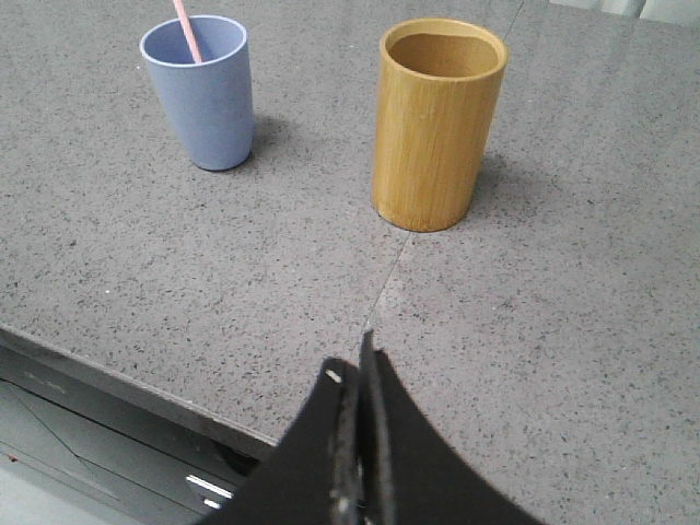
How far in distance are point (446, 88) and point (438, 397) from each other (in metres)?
0.187

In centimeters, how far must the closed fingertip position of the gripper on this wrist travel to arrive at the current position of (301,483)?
4.8

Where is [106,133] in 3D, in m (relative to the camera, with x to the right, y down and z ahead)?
(-0.223, -0.107, 0.504)

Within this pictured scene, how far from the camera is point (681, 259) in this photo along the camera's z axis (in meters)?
0.401

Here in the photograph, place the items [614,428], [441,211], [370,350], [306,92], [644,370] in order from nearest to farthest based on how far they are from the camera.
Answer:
[370,350]
[614,428]
[644,370]
[441,211]
[306,92]

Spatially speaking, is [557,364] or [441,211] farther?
[441,211]

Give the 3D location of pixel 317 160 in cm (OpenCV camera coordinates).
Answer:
(-2.6, -8.0, 47.9)

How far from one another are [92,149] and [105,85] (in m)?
0.109

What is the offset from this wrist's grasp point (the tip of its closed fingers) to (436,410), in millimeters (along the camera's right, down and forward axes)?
(51, 64, 204)

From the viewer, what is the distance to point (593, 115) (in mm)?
525

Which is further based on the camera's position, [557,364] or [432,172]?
[432,172]

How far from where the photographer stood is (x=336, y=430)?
84mm

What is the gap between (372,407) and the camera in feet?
0.299

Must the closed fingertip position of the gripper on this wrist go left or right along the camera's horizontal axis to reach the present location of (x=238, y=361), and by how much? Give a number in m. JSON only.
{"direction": "left", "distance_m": 0.071}

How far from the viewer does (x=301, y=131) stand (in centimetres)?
50.7

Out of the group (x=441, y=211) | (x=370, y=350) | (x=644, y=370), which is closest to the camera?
(x=370, y=350)

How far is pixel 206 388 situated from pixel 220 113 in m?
0.210

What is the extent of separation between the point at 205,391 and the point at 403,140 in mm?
205

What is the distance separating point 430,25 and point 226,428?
0.295 meters

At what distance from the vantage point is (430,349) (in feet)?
1.145

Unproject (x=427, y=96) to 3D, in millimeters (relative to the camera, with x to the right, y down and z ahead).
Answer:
(49, -94, 331)

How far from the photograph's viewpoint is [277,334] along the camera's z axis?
1.170 feet

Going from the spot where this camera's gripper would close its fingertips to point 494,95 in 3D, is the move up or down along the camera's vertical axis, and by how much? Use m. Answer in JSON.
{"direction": "up", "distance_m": 0.132}

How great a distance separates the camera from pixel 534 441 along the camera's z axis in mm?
308

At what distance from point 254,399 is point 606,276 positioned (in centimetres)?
26.1

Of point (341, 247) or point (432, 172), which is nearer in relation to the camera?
point (432, 172)

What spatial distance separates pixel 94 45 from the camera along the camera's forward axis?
617mm
